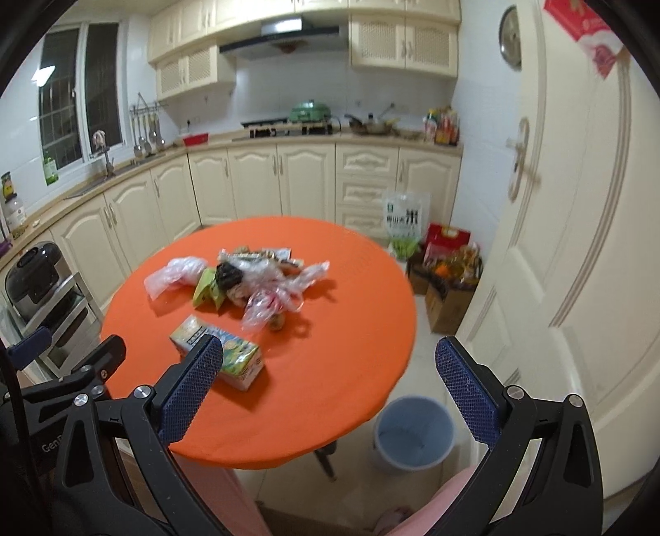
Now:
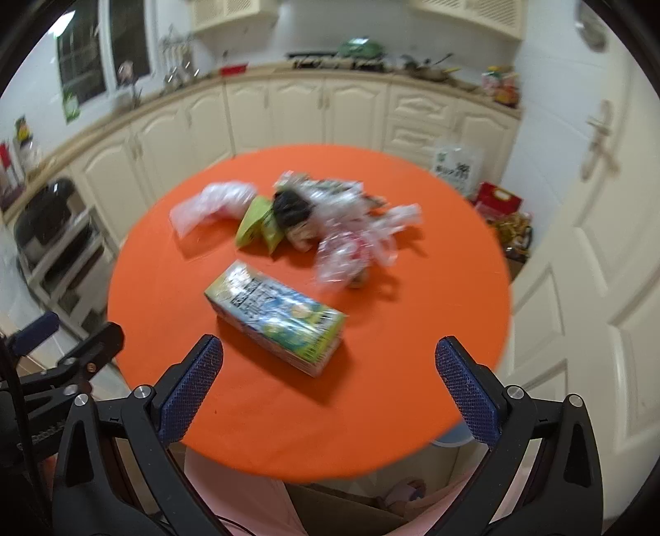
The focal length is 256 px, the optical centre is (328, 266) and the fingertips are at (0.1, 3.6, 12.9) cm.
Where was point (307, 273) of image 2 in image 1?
[242, 322]
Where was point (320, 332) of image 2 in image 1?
[243, 358]
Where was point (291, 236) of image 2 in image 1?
[230, 296]
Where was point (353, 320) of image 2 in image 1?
[273, 352]
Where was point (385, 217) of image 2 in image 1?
[301, 275]
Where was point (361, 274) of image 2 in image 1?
[277, 319]
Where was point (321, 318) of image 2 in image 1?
[243, 348]
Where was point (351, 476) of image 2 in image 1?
[271, 461]
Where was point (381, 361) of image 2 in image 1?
[293, 379]
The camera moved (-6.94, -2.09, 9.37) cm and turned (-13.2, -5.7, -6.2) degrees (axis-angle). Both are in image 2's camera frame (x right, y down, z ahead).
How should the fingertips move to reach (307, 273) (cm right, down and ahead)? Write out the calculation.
Match in image 1: (242, 322)
Lens distortion: too large to triangulate
Depth by eye: about 27.9 cm
Right of the camera: about -2.2 cm
Down from the camera: about 0.9 cm
Offset = (right, down, depth) - fingertips = (-2.2, 0.9, 27.9) - (0.1, 3.6, 12.9) = (-2.3, -2.7, 15.0) cm
Between the fingers? no
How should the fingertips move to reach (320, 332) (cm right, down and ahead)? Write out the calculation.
Match in image 1: (243, 358)
Lens distortion: too large to triangulate
Depth by eye: about 18.9 cm
Right of the camera = (x - centre x) * depth / focal length = (320 - 328) * 18.9 / 256 = -0.6 cm
Down from the camera = (y - centre y) * depth / focal length = (332 - 266) * 18.9 / 256 = 4.9 cm
Offset = (right, down, depth) - fingertips = (-0.6, 4.9, 18.9) - (0.1, 3.6, 12.9) = (-0.7, 1.3, 6.0) cm
Between the fingers? no
